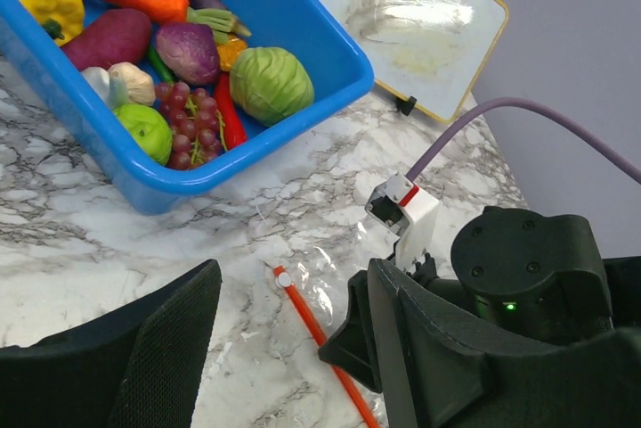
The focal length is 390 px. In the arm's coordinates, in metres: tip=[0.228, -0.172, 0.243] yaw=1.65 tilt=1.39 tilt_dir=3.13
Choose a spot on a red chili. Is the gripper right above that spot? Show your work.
Red chili: pixel (234, 133)
Going straight down, the gripper lands at: (173, 355)
Gap right in the image: about 0.021 m
Gap up in the image: about 0.229 m
Image right, in the arm's axes = (cos(yaw), sin(yaw)) = (cos(1.65), sin(1.65)) = (-0.079, 0.997)
Image up, in the arm's axes = (-sin(yaw), cos(yaw)) = (-0.997, -0.079)
Move = gap right * image right + gap up * image up = 0.021 * (-0.079, 0.997) + 0.229 * (-0.997, -0.079) = (-0.230, 0.003) m
Goal = tip + move = (0.228, -0.172) + (-0.230, 0.003) = (-0.002, -0.169) m
Distance to move = sqrt((-0.230)^2 + 0.003^2) = 0.230 m
Lined up (within 0.02 m)? 0.230 >= 0.02, so no
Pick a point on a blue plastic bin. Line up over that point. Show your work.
Blue plastic bin: pixel (291, 24)
Going straight down, the gripper lands at: (173, 355)
Gap right in the image: about 0.060 m
Gap up in the image: about 0.371 m
Image right, in the arm's axes = (cos(yaw), sin(yaw)) = (cos(1.65), sin(1.65)) = (-0.079, 0.997)
Image up, in the arm's axes = (-sin(yaw), cos(yaw)) = (-0.997, -0.079)
Move = gap right * image right + gap up * image up = 0.060 * (-0.079, 0.997) + 0.371 * (-0.997, -0.079) = (-0.375, 0.031) m
Goal = tip + move = (0.228, -0.172) + (-0.375, 0.031) = (-0.147, -0.141) m
Distance to move = sqrt((-0.375)^2 + 0.031^2) = 0.376 m
Lined up before moving (within 0.02 m)? 0.376 >= 0.02, so no
